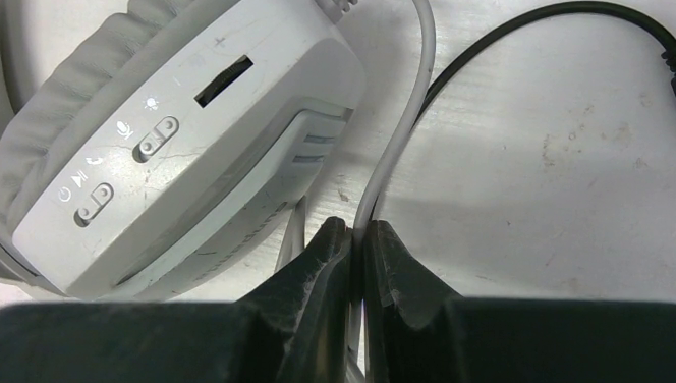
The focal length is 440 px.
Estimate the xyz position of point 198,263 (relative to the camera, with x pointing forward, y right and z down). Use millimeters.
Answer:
(125, -38, 20)

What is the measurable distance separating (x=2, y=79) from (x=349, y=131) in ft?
0.544

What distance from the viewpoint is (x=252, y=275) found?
0.204m

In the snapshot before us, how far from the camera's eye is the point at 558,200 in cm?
15.3

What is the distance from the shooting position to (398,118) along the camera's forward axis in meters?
0.165

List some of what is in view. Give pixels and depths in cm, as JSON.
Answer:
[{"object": "ear cup", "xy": [170, 155], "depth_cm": 10.2}]

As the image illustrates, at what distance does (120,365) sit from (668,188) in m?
0.167

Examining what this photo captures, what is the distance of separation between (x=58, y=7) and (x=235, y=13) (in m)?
0.151

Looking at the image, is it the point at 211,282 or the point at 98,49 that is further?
the point at 211,282

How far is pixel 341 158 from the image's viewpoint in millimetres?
176

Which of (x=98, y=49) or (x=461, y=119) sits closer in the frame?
(x=98, y=49)

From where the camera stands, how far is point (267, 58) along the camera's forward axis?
10.4cm

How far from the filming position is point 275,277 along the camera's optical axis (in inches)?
3.75

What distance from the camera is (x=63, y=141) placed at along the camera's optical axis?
10.3 centimetres

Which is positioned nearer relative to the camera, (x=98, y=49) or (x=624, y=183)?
(x=98, y=49)

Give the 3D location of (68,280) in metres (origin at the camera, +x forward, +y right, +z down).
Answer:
(0.108, -0.063, 0.021)

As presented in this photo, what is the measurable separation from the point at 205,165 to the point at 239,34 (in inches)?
1.25

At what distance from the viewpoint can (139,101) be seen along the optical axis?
0.101 metres
